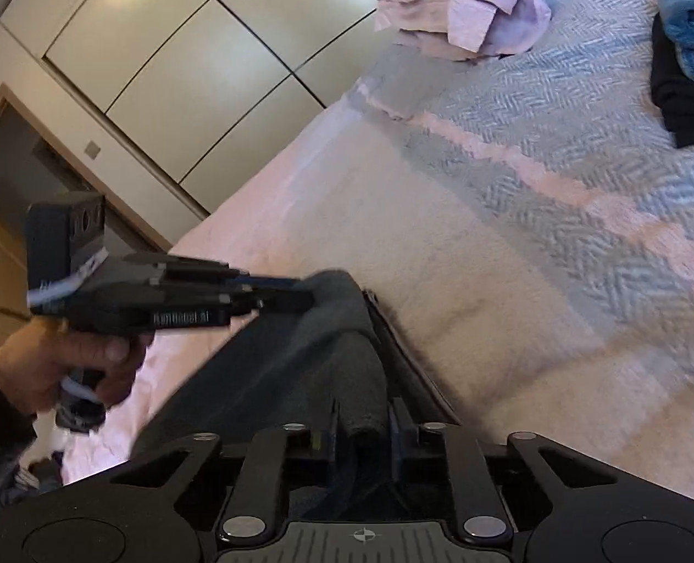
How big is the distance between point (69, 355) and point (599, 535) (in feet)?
0.956

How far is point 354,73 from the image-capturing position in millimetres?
1807

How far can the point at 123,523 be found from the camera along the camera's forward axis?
0.051 metres

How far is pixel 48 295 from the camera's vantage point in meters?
0.210

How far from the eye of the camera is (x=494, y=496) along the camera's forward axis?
2.46 inches

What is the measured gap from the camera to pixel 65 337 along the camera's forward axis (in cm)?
22.6

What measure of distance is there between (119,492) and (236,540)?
0.084 ft

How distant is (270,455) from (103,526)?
38 millimetres

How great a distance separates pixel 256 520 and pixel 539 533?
0.047m

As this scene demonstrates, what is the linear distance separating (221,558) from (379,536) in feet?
0.083

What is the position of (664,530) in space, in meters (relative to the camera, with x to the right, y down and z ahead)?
(0.053, 0.041, 0.042)

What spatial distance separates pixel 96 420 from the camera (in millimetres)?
253

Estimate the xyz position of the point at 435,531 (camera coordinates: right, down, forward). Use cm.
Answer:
(1.4, 4.0, 5.6)

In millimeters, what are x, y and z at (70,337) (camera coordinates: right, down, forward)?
(-188, 35, 226)

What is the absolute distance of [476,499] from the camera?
62 mm

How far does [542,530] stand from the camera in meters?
0.051

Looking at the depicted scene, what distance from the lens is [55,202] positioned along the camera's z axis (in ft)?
0.671

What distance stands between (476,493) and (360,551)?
25 millimetres
